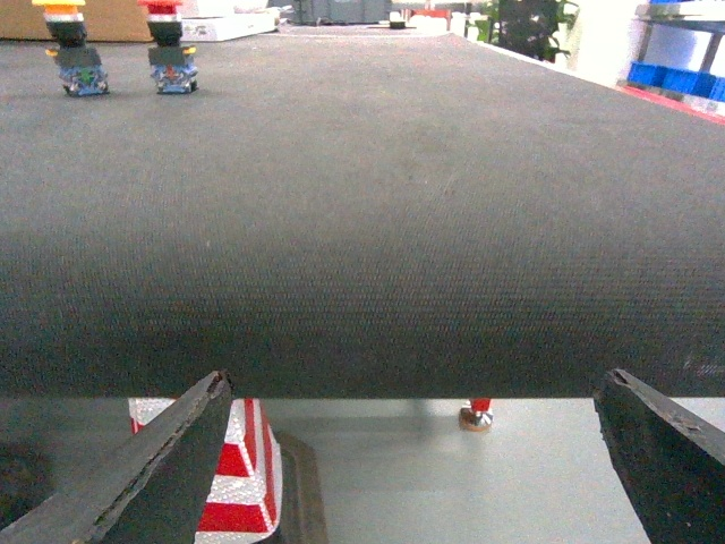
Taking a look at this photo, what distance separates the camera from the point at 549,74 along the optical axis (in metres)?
0.616

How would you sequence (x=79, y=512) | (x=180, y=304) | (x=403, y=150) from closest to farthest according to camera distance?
(x=79, y=512), (x=180, y=304), (x=403, y=150)

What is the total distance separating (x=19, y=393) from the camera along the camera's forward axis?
174mm

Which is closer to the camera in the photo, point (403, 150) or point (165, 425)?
point (165, 425)

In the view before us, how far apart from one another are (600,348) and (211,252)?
152 millimetres

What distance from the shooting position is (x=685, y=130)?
13.33 inches

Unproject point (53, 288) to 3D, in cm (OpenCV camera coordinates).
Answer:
(-11.3, 0.2, 16.3)

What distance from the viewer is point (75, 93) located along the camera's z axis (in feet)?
1.260

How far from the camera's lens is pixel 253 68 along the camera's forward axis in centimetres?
61.4

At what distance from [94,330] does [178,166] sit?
116mm

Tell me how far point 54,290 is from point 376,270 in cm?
11.6

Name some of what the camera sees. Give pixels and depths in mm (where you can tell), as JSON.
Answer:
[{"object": "red cap", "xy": [164, 27], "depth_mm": 374}, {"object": "yellow cap", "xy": [61, 3]}]

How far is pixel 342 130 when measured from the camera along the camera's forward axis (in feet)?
1.045

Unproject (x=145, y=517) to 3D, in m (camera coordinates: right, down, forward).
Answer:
(-0.034, 0.035, 0.068)

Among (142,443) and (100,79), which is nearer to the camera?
(142,443)

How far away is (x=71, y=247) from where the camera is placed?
179 mm

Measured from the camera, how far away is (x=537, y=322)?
168 millimetres

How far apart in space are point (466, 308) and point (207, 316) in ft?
0.303
